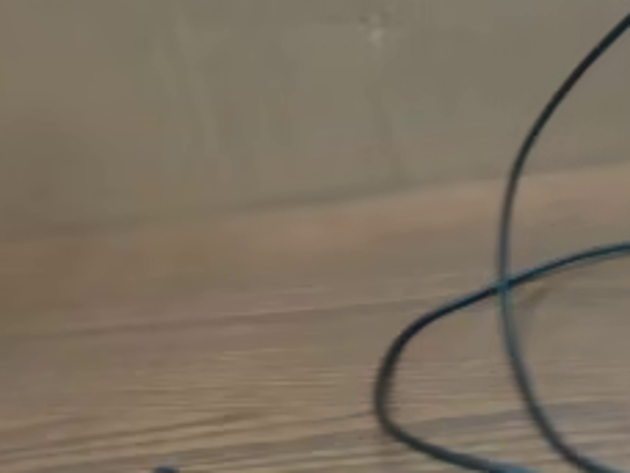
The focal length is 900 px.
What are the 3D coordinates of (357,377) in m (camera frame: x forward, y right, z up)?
(0.457, 0.022, -0.072)

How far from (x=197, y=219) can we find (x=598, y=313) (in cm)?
35.3

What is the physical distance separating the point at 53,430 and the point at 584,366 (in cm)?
28.0

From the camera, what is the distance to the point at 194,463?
1.403ft

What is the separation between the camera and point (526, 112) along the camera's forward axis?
610mm

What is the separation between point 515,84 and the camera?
0.605m

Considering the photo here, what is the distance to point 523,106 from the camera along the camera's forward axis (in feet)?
2.000

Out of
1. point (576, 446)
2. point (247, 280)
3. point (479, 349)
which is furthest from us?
point (247, 280)

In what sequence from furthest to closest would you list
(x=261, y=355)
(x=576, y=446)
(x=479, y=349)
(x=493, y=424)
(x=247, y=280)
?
(x=247, y=280) → (x=261, y=355) → (x=479, y=349) → (x=493, y=424) → (x=576, y=446)

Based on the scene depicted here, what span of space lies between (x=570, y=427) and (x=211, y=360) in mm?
210

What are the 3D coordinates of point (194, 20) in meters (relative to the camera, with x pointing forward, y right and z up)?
(0.652, -0.088, 0.157)

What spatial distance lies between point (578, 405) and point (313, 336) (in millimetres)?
162

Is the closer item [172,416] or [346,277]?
[172,416]

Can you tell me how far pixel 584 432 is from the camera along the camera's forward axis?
0.378 metres

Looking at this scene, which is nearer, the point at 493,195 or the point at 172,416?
the point at 172,416

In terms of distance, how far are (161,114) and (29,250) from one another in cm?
17.1

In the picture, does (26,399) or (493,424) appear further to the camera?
(26,399)

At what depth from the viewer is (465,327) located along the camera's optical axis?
1.554ft

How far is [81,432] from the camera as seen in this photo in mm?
478

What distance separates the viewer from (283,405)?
451mm

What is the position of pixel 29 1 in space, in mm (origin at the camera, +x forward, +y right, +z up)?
(682, -219, 180)

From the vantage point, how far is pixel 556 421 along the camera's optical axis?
38.9 cm

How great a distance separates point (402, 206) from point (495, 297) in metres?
0.153
